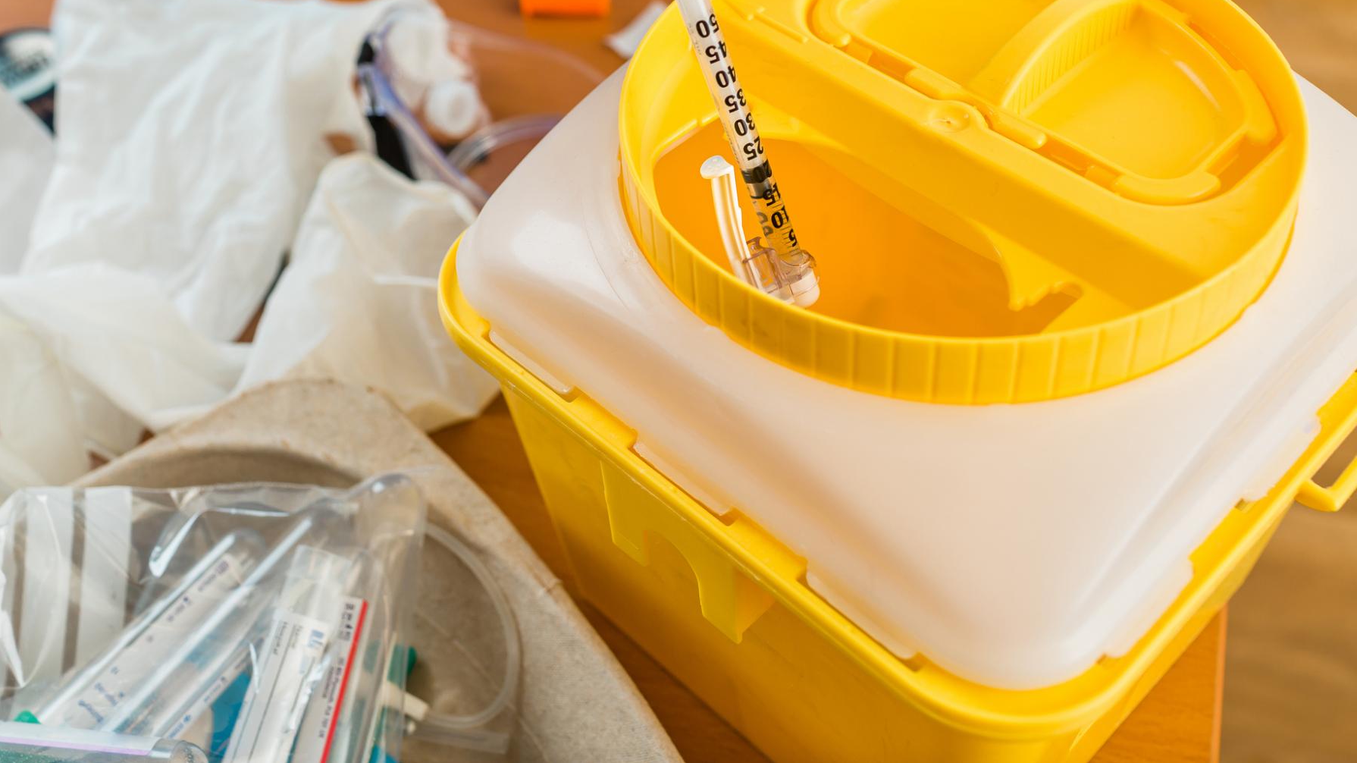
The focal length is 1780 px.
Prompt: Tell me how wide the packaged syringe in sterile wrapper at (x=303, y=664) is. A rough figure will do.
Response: ~2 cm

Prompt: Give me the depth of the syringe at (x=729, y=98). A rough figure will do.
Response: ~41 cm

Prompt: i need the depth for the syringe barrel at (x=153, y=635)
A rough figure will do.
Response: ~43 cm

